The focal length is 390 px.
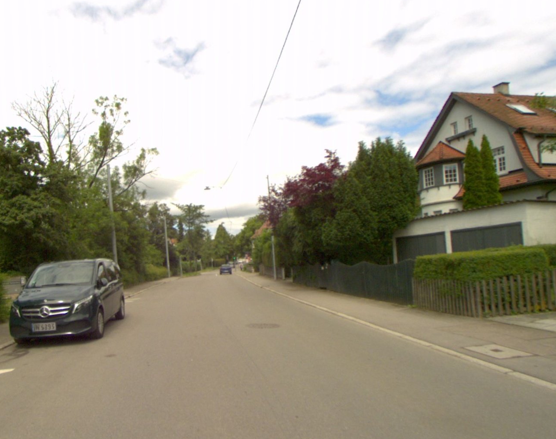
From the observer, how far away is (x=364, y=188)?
17.2 metres

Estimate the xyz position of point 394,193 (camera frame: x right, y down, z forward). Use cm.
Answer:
(427, -90, 1729)

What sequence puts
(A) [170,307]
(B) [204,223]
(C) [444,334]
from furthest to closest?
(B) [204,223] > (A) [170,307] > (C) [444,334]

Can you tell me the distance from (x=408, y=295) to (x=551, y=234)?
5.38 metres

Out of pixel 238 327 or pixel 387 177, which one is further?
pixel 387 177

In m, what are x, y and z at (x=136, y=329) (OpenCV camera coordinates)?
(-3.73, 2.89, 9.69)

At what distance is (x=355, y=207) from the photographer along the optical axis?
16760mm

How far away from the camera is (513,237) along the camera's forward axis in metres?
14.7

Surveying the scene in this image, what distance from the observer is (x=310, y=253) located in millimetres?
19864

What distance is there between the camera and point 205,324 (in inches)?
405

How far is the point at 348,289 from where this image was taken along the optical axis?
16457 millimetres

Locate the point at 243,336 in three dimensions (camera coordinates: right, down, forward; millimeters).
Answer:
(-770, 2562, 8485)

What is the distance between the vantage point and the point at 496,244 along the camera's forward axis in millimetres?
15147

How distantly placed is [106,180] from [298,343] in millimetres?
27684

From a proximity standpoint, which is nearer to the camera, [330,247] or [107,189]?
[330,247]

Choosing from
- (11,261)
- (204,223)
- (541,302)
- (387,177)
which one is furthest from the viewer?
(204,223)

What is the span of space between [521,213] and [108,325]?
42.8ft

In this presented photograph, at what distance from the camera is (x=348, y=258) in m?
18.4

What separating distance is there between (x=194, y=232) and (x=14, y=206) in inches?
1807

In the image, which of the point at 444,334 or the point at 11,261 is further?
the point at 11,261

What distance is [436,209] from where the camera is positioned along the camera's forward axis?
26730mm

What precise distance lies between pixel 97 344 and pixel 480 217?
13379 millimetres

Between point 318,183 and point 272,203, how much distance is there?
8542 mm
